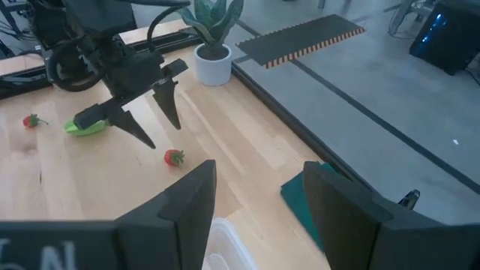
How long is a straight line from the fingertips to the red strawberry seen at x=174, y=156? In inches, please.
14.8

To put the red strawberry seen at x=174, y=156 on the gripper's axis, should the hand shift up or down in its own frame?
down

